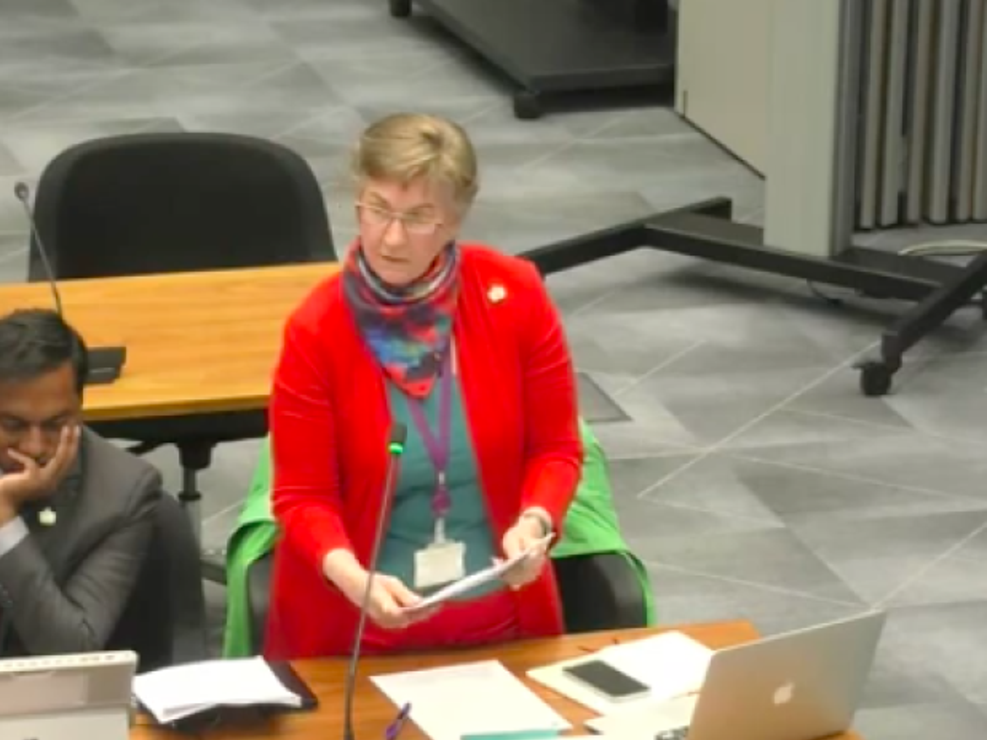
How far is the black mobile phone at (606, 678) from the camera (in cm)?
744.1
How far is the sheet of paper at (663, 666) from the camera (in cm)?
759.0
